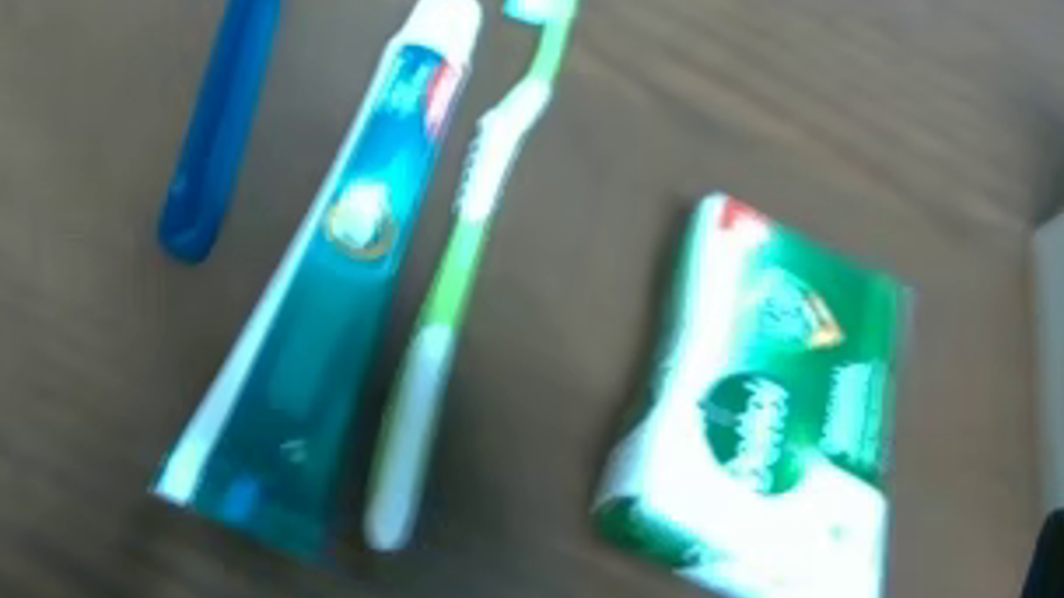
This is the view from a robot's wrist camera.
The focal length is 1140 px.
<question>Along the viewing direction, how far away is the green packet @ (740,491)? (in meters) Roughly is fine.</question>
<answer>0.23 meters</answer>
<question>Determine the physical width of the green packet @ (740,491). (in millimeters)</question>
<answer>54 millimeters</answer>
